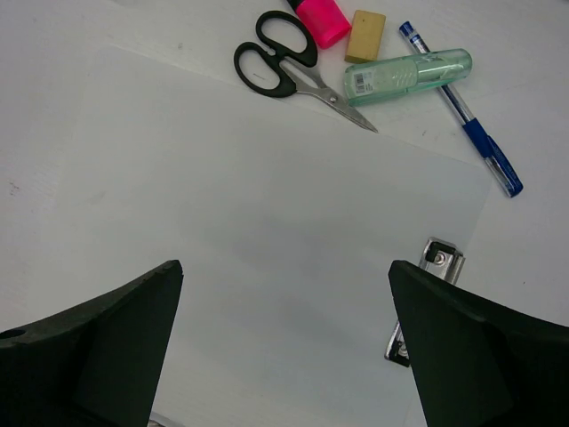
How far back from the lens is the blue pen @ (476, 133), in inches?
I'd estimate 10 inches.
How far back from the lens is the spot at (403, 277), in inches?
I'd estimate 5 inches.
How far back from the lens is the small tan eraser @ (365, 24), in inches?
I'd estimate 9 inches.
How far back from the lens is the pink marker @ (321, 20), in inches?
I'd estimate 9 inches.
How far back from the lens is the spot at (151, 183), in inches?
I'd estimate 10 inches.
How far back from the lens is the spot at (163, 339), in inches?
I'd estimate 5 inches.
